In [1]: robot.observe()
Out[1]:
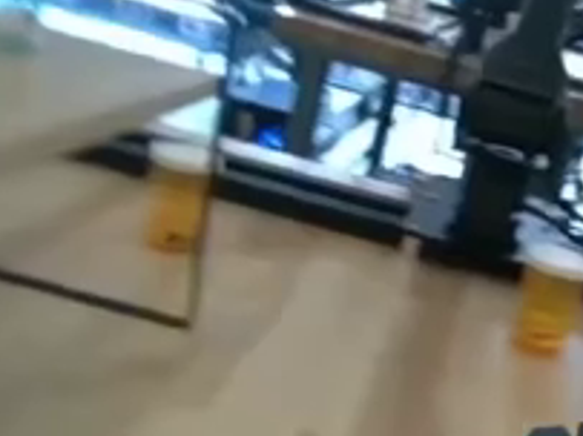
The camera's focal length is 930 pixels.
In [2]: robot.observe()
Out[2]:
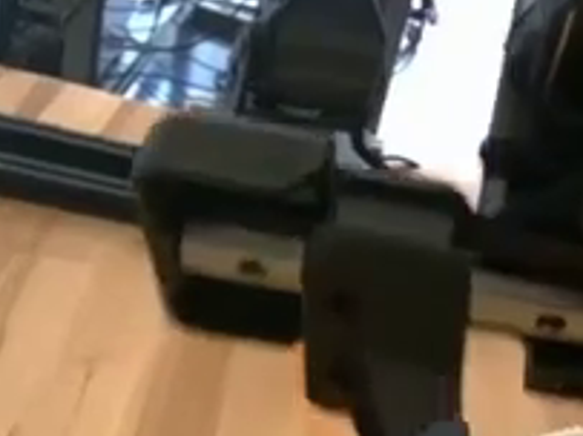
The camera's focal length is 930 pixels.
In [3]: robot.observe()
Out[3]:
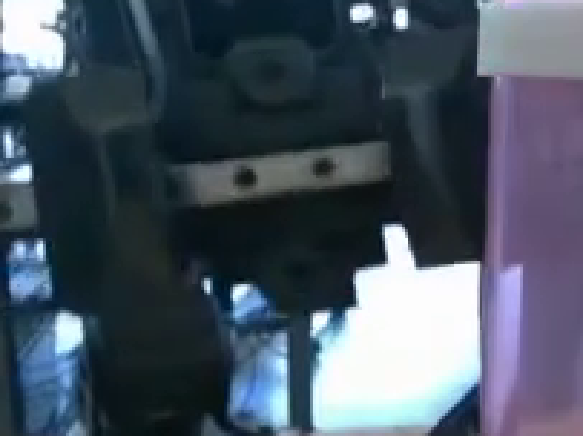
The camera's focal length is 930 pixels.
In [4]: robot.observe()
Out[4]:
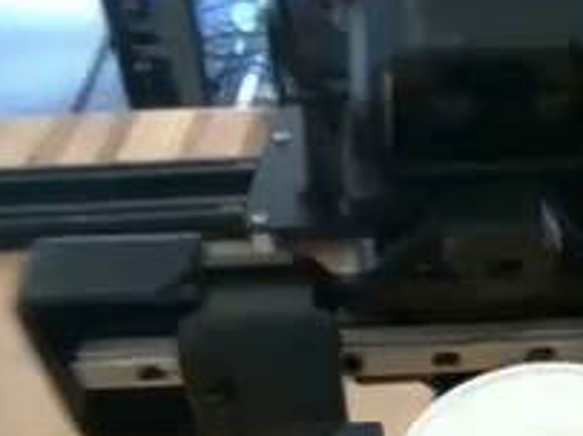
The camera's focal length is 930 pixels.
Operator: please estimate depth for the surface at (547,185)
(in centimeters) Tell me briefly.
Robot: Maybe 17.8 cm.
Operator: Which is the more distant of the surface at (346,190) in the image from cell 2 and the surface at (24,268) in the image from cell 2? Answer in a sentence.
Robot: The surface at (24,268) in the image from cell 2 is further away.
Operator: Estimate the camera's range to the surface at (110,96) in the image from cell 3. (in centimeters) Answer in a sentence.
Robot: I'd estimate 23.7 cm.
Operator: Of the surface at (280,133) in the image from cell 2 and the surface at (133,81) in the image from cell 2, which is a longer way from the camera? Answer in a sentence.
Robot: The surface at (133,81) in the image from cell 2 lies farther out.
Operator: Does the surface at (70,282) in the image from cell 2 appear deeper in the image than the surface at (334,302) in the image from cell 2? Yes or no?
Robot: yes
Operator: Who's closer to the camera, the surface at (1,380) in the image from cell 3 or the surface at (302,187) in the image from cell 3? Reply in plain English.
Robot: Looks like the surface at (302,187) in the image from cell 3.
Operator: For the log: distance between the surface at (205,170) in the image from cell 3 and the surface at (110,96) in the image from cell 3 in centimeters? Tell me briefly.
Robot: Roughly 3.0 cm.
